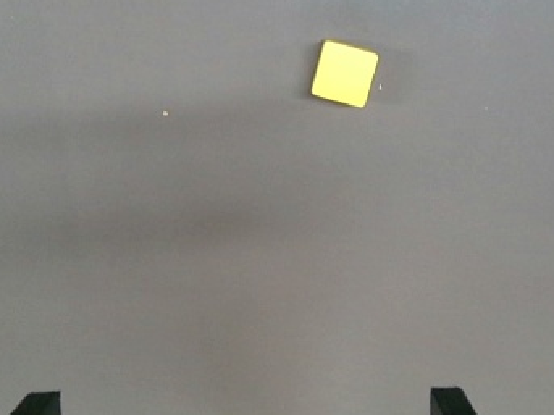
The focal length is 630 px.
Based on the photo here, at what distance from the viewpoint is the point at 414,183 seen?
2.040 feet

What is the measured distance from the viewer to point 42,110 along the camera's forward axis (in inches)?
24.60

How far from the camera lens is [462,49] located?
0.578m

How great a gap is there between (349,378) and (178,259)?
0.229 m

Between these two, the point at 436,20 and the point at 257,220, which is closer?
the point at 436,20

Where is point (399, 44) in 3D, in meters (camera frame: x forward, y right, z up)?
(0.581, 0.116, 0.154)

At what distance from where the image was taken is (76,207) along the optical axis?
65.5 cm

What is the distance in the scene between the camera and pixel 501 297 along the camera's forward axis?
0.653m

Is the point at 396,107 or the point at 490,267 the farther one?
the point at 490,267

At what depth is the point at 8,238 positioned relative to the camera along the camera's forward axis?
2.201 feet

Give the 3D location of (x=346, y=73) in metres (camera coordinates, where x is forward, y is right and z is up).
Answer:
(0.553, 0.062, 0.120)

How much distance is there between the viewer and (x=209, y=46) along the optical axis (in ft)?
1.947

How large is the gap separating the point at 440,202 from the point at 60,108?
39.1 cm

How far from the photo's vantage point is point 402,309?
26.16 inches

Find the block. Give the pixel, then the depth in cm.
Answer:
[344,75], 55.4 cm

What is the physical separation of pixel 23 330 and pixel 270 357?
27.6 centimetres

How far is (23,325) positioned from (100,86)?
0.939ft
